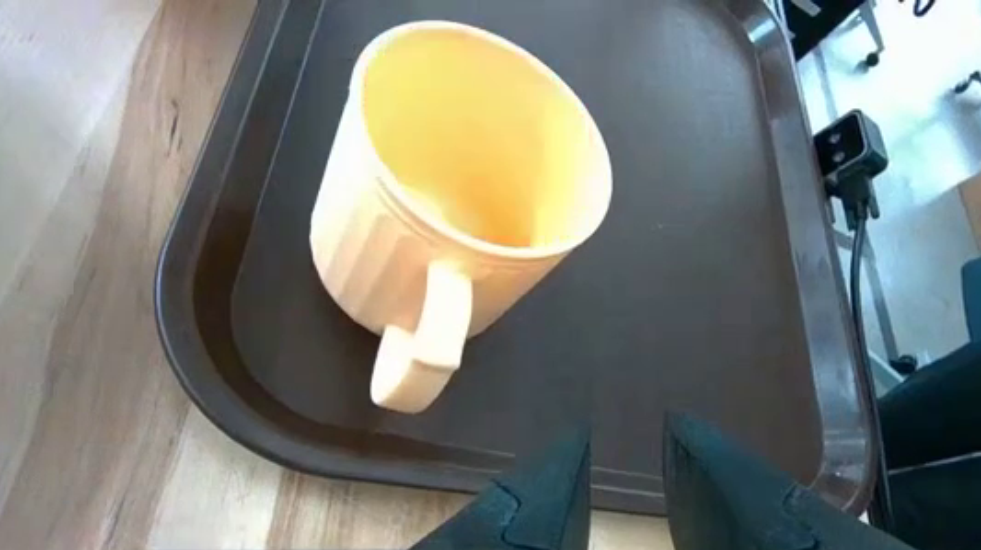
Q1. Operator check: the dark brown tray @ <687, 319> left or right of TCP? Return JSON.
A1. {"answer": "right"}

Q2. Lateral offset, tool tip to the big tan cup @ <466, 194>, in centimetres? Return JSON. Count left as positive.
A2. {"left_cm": 5.4}

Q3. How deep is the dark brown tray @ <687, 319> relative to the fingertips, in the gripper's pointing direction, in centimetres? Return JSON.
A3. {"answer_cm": 21.9}

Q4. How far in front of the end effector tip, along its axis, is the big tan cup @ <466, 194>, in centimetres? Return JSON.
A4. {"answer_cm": 13.9}

